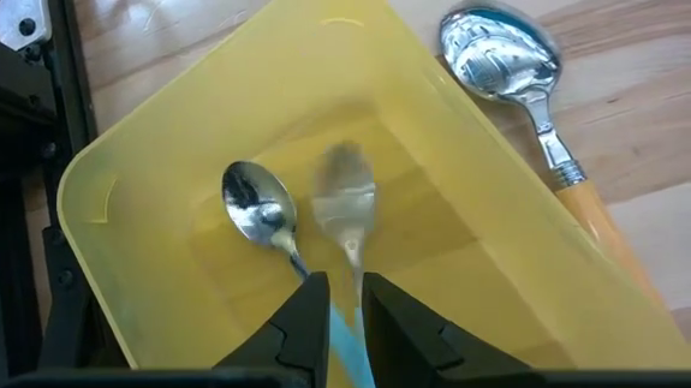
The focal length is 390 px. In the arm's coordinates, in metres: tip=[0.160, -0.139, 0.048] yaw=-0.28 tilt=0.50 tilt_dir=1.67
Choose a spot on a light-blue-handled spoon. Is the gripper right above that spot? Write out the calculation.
Light-blue-handled spoon: pixel (345, 210)
Going straight down, the gripper lands at: (361, 278)
Offset right in the picture ≈ -0.005 m
Offset up in the picture ≈ 0.029 m
Picture right, in the arm's axes = (cos(yaw), sin(yaw)) = (cos(-0.28), sin(-0.28)) = (0.961, -0.276)
Picture up, in the arm's axes = (-sin(yaw), cos(yaw)) = (0.276, 0.961)
Move = offset right × picture right + offset up × picture up = -0.005 × (0.961, -0.276) + 0.029 × (0.276, 0.961) = (0.003, 0.029) m
Target = tip + move = (0.160, -0.139) + (0.003, 0.029) = (0.163, -0.110) m
Length of the move = √(0.003² + 0.029²) = 0.029 m
Lined up (within 0.02 m)? 0.029 ≥ 0.02, so no
